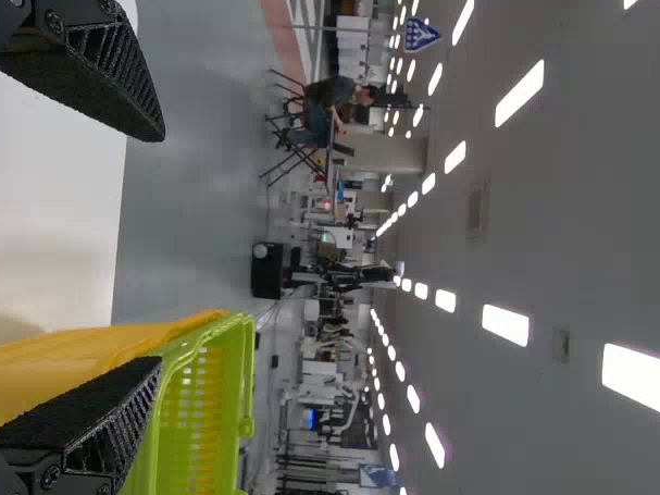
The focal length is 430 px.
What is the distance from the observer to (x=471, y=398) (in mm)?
5327

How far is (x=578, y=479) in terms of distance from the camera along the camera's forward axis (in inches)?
115.42

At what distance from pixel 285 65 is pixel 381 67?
3706 mm

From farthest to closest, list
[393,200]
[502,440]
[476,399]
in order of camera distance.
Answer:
[393,200], [476,399], [502,440]

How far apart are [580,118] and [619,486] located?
2.56 meters

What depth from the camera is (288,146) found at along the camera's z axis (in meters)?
4.86

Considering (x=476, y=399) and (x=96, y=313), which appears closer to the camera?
(x=96, y=313)

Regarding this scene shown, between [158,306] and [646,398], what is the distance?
2730 millimetres

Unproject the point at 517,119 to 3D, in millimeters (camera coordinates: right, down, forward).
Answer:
(1984, -1364, 4490)

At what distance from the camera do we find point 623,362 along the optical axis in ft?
8.22

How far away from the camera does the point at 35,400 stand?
26.7cm

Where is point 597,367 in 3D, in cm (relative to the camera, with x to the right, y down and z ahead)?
(179.3, 80.2, 281.8)

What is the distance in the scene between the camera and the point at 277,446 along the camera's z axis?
733.3 centimetres

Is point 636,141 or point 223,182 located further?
point 223,182

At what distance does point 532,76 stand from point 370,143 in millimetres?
3942

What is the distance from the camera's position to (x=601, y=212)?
2903mm

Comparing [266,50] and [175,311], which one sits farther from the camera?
[266,50]

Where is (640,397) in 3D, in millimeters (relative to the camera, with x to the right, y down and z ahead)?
(1738, 839, 2344)

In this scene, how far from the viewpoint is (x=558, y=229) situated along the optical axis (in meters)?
3.48

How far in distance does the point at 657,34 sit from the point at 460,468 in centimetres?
514.1

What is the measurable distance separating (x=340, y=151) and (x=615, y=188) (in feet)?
9.17

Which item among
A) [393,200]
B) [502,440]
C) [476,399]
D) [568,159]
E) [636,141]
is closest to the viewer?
[636,141]

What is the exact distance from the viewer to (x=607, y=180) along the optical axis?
2860 mm
